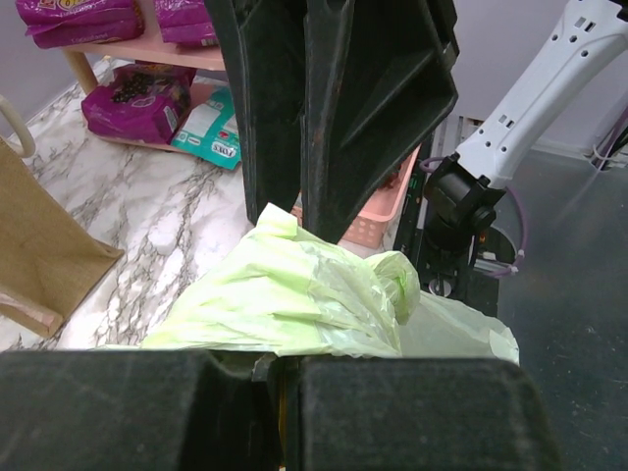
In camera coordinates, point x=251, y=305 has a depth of 82 millimetres.
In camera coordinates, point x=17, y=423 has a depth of 30 millimetres.
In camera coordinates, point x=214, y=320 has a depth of 80 millimetres.
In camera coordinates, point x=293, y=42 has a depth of 152 millimetres.
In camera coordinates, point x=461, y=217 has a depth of 458 millimetres.
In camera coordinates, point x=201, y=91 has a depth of 718 millimetres.
